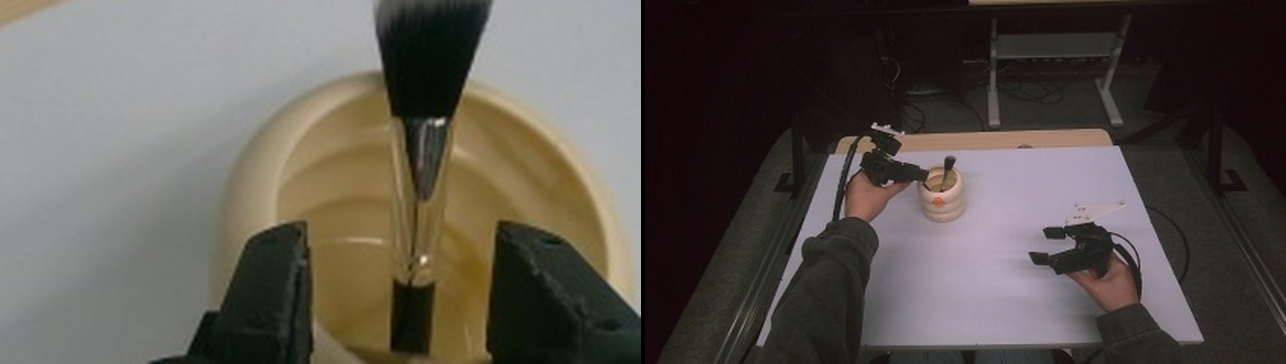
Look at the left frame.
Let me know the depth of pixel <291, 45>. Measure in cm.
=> 30 centimeters
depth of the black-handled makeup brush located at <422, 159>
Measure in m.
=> 0.16 meters
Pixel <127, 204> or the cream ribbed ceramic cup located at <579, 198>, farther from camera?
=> pixel <127, 204>
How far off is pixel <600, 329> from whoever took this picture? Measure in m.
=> 0.07 meters
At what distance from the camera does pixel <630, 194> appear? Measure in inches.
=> 11 inches
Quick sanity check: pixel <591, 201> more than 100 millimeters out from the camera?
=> yes
